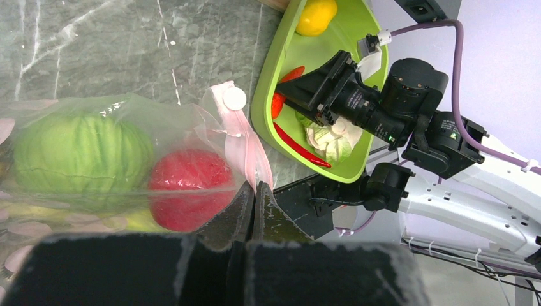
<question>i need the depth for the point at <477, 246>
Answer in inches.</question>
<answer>27.8 inches</answer>
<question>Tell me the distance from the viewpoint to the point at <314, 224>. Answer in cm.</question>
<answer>56.4 centimetres</answer>
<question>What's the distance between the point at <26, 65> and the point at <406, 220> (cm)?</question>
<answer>91.0 centimetres</answer>
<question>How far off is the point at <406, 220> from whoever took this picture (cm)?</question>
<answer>82.8 centimetres</answer>
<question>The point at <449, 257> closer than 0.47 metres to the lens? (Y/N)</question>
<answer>N</answer>
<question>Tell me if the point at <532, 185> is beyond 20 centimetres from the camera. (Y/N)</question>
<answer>Y</answer>
